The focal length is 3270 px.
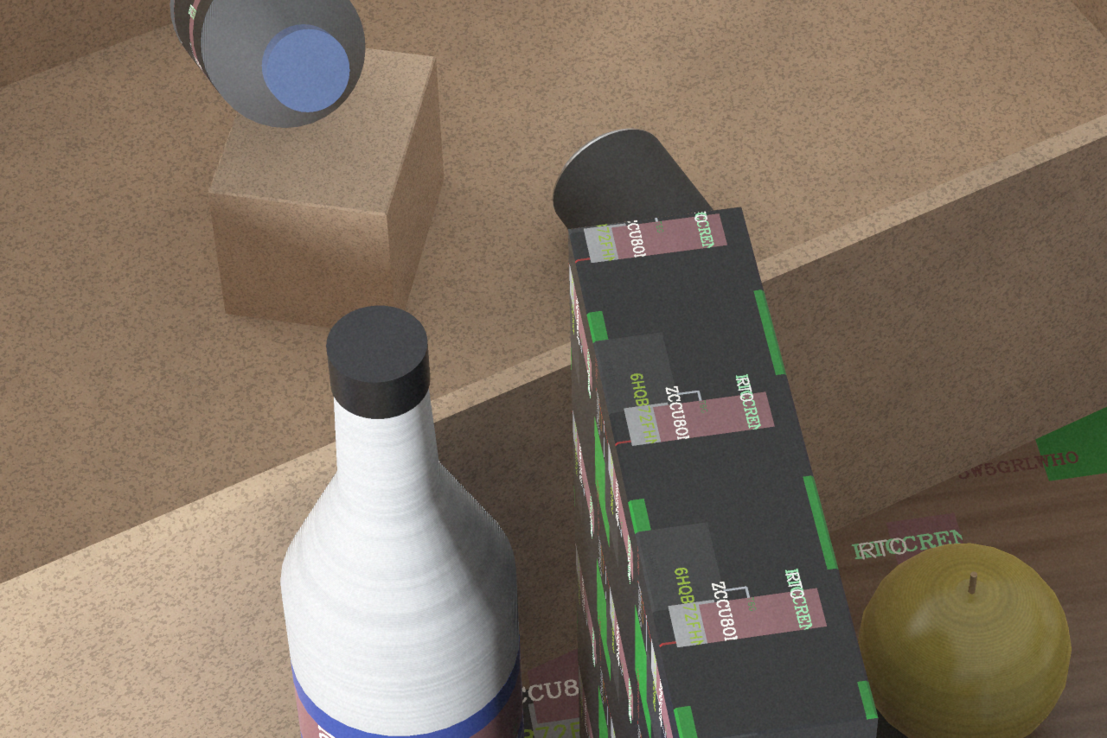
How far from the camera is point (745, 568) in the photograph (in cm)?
91.8

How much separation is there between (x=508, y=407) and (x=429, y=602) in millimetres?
127

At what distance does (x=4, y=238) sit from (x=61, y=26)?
4.35 inches

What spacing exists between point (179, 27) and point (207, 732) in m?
0.30

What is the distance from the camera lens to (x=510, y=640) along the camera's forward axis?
106.0cm

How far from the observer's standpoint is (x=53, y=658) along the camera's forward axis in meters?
1.10

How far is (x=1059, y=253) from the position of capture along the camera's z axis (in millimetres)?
1236

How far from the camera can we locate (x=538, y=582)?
1.22m

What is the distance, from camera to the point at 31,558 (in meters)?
1.29

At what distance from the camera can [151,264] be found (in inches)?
54.70

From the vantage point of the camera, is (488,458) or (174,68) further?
(174,68)

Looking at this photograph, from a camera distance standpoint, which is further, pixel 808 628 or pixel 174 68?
pixel 174 68

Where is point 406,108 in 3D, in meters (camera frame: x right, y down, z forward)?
(-0.060, -0.107, 1.340)

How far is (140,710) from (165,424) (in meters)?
0.21

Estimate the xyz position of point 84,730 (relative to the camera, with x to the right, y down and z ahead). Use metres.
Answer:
(-0.163, 0.126, 1.139)

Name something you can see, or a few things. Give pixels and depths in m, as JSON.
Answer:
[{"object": "bottle", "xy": [398, 564], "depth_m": 1.013}]

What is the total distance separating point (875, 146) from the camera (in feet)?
4.68

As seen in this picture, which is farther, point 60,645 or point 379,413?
point 60,645
